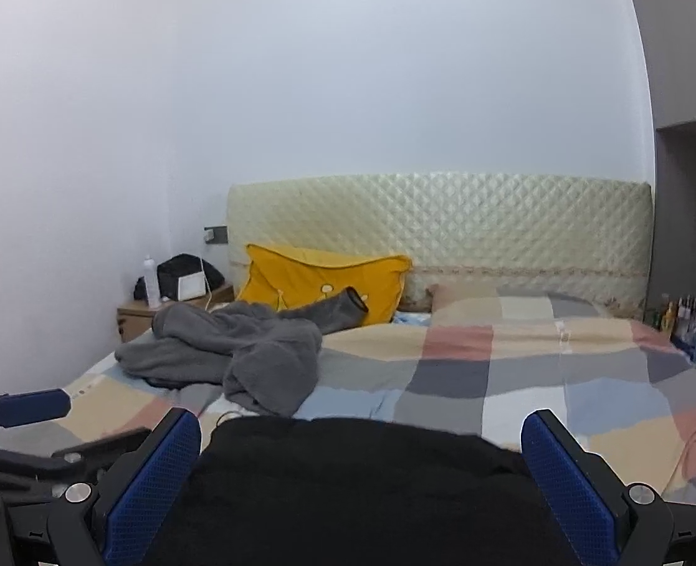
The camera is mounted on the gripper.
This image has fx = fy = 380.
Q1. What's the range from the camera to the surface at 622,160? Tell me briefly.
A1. The camera sees the surface at 622,160 at a depth of 1.129 metres.

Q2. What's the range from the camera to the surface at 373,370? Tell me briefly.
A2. The camera sees the surface at 373,370 at a depth of 0.900 metres.

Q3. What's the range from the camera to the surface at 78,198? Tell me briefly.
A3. The camera sees the surface at 78,198 at a depth of 1.235 metres.

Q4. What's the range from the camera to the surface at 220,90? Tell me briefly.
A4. The camera sees the surface at 220,90 at a depth of 1.548 metres.

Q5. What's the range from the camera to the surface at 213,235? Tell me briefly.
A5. The camera sees the surface at 213,235 at a depth of 1.704 metres.

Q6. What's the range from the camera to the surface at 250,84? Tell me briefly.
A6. The camera sees the surface at 250,84 at a depth of 1.504 metres.

